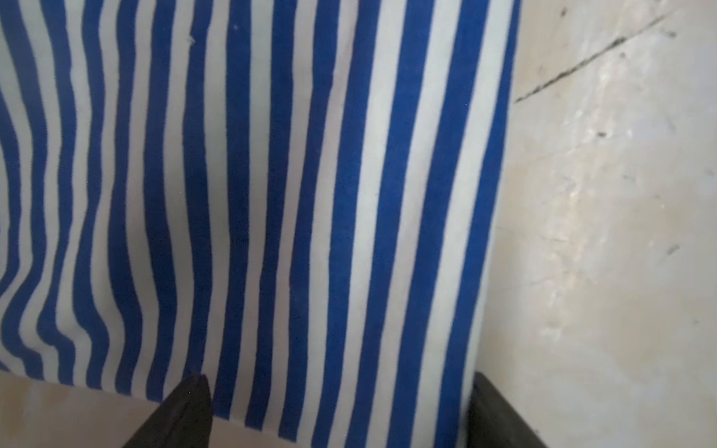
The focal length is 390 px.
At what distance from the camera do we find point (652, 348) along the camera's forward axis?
99 millimetres

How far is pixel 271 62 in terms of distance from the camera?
0.086m

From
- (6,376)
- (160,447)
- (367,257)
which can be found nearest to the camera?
(160,447)

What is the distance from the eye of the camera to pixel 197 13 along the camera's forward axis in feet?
0.278

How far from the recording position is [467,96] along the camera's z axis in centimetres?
8.2

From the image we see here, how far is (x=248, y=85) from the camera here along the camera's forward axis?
8.8 cm

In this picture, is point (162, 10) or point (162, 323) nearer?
point (162, 10)

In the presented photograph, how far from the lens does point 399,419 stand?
101 mm

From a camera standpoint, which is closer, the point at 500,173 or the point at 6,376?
the point at 500,173

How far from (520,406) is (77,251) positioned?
0.124m

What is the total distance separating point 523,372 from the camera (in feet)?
0.344

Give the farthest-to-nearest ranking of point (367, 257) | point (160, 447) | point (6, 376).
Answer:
point (6, 376)
point (367, 257)
point (160, 447)

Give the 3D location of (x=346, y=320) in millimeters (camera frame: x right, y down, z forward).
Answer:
(-3, 22, 99)

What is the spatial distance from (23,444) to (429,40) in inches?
7.26

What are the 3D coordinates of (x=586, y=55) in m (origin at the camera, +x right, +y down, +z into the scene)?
(0.048, -0.034, 0.084)

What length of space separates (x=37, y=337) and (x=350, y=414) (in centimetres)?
9.5

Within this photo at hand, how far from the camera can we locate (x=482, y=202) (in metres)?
0.089

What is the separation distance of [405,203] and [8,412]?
159 millimetres

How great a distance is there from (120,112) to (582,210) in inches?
4.45

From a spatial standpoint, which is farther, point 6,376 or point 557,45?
point 6,376

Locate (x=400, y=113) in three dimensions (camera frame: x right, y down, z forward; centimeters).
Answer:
(0.9, -2.3, 8.4)

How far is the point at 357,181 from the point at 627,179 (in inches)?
2.29

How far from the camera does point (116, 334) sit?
11.1cm
